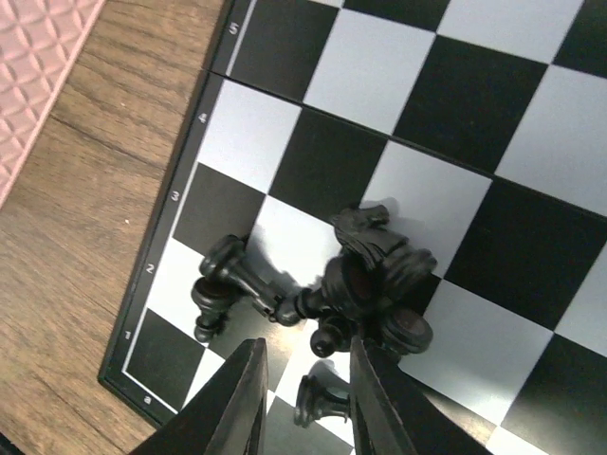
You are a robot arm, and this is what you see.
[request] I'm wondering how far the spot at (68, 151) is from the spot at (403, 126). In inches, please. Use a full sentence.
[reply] Going straight from the spot at (403, 126) to the spot at (68, 151) covers 6.6 inches.
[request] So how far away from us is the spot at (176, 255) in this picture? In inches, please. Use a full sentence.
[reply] The spot at (176, 255) appears at a camera distance of 5.7 inches.
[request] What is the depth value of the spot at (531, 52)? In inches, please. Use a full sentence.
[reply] The picture puts the spot at (531, 52) at a depth of 3.9 inches.
